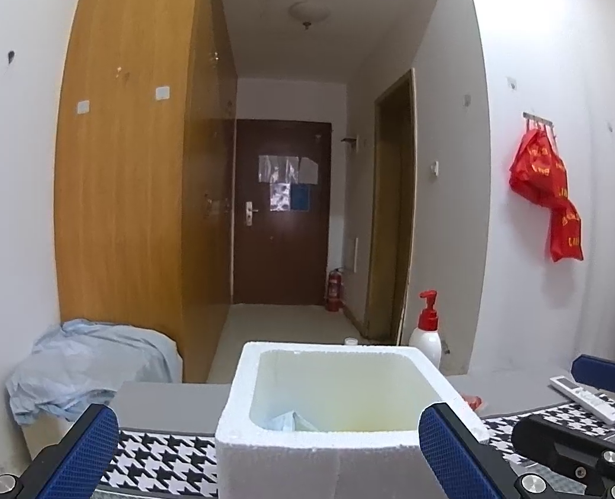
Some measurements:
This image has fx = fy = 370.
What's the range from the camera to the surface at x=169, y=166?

1.35 m

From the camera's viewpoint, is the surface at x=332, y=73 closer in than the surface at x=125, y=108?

No

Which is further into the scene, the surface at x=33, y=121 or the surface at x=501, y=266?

The surface at x=501, y=266

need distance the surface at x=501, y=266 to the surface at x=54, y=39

2.18 m

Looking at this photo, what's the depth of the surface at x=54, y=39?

1.10 m

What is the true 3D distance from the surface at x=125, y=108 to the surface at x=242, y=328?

2.27 m

